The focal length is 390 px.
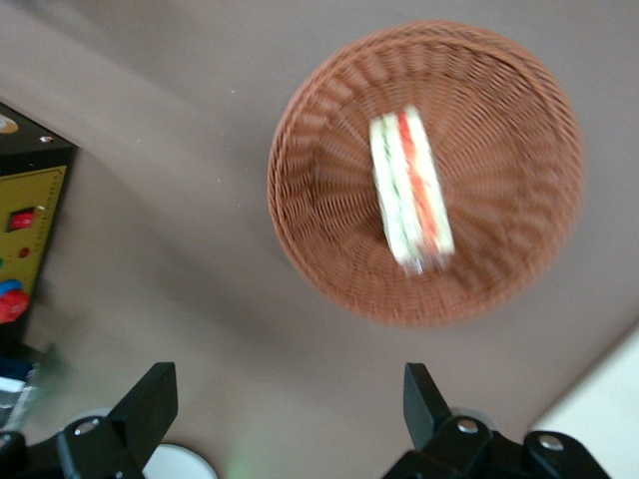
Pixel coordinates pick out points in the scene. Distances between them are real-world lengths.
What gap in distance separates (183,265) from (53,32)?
0.963ft

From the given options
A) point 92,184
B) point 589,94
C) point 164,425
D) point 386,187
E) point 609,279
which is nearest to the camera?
point 164,425

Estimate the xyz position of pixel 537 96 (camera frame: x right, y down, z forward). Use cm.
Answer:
(18.7, -12.9, 33.5)

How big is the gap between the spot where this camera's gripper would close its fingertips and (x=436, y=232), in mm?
197

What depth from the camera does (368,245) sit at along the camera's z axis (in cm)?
43.9

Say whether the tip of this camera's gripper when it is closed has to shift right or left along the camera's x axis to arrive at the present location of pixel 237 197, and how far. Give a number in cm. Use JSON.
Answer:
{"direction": "left", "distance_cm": 8.8}

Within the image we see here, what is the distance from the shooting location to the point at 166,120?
1.433 feet

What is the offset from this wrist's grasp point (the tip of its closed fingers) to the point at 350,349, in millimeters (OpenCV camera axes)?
(49, 84, 339)

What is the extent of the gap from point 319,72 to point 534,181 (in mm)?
235

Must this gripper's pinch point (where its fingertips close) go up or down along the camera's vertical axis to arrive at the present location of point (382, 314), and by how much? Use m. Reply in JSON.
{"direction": "down", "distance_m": 0.024}

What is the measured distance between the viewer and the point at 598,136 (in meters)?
0.383

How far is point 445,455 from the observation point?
0.302 ft

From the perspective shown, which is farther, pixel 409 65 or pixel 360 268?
pixel 360 268

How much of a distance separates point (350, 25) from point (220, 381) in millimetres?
477

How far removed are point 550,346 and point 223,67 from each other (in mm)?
494

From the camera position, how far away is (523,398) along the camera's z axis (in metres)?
0.491

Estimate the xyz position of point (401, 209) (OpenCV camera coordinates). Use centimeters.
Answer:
(6.8, -3.0, 33.1)

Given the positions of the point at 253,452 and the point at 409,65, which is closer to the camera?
the point at 409,65

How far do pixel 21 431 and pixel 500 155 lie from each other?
0.820 metres

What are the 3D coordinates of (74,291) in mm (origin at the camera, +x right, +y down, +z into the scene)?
(-343, 65, 532)

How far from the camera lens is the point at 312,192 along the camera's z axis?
1.406 feet

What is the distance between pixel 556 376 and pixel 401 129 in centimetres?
36.5

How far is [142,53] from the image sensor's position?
416 millimetres

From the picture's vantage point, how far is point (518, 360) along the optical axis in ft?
1.559

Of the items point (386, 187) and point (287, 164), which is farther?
point (287, 164)

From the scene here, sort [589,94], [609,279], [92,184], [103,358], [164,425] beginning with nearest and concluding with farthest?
[164,425], [589,94], [609,279], [92,184], [103,358]

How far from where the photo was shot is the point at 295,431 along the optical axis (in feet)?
1.839
